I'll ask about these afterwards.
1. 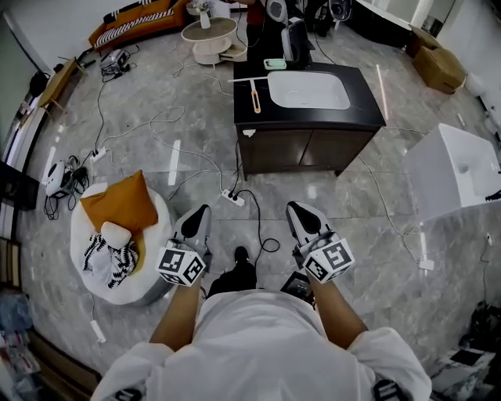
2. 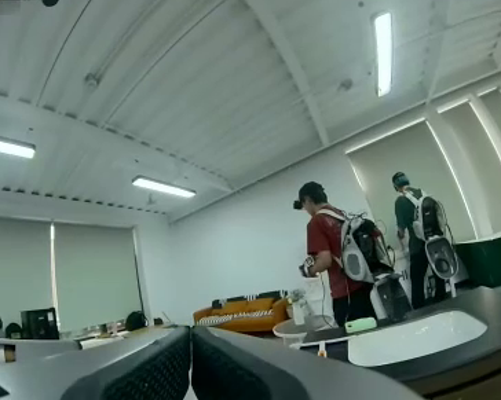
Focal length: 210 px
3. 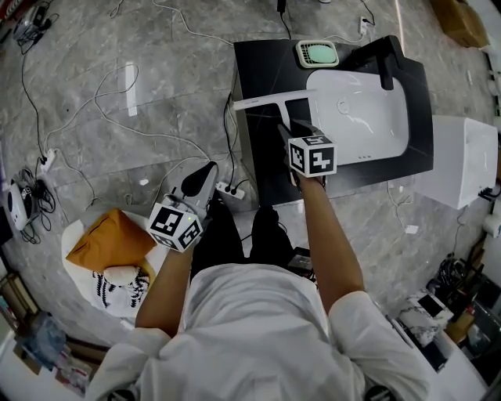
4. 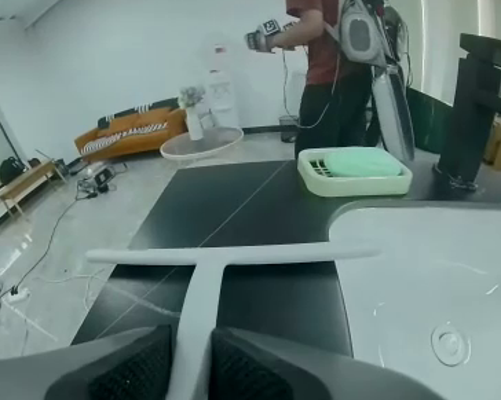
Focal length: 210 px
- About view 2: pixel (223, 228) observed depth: 4.33 m
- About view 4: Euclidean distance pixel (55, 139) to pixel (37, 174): 1.42 m
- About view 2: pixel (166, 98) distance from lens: 1.94 m
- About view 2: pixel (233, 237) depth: 4.19 m
